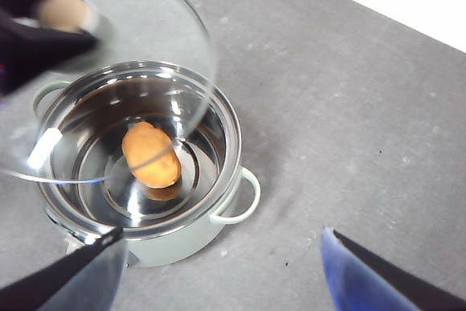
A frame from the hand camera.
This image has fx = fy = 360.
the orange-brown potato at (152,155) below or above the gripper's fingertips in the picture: above
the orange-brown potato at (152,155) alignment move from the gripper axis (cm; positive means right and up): (-8.7, -7.5)
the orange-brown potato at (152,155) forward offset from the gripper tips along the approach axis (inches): 11.8
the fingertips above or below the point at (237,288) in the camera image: above
